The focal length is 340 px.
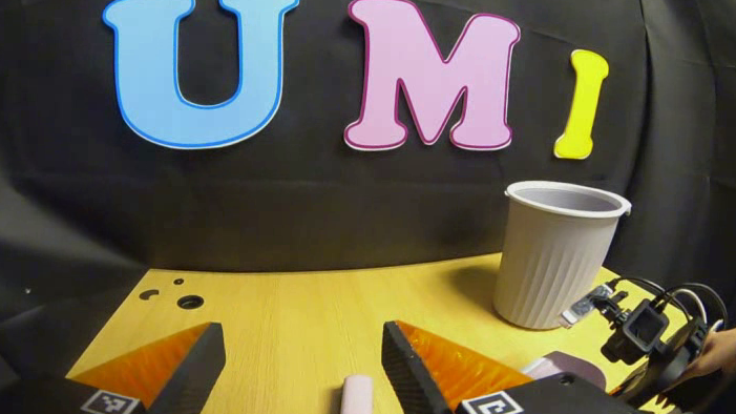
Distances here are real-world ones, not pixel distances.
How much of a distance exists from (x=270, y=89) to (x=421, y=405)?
0.451m

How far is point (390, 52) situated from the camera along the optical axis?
1.472 ft

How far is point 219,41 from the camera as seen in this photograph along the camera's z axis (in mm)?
376

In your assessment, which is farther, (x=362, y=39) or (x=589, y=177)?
(x=589, y=177)

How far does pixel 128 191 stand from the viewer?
0.450m

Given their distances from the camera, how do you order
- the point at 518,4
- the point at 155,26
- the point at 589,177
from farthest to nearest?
the point at 589,177 → the point at 518,4 → the point at 155,26

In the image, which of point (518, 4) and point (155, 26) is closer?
point (155, 26)

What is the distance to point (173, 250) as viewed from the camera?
54.0 centimetres

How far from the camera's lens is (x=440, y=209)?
624mm

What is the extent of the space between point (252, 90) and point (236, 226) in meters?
0.262

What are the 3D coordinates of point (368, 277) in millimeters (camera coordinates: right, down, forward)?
(4, 166, 680)

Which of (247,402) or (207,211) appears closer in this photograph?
(247,402)

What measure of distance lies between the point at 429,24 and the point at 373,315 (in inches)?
21.62

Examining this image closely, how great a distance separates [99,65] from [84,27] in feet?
0.261

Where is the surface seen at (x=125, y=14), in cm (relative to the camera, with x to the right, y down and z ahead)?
(-33.1, -30.8, 30.5)

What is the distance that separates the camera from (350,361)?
0.447 meters

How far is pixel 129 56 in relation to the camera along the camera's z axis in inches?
13.34

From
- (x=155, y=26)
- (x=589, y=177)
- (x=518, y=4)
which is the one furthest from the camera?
(x=589, y=177)

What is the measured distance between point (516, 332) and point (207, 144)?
61.7cm

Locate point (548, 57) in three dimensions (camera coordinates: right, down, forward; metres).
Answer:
(0.364, -0.305, 0.519)

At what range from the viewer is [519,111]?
0.556 m

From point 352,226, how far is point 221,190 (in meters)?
0.237

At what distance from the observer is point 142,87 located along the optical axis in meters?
0.367
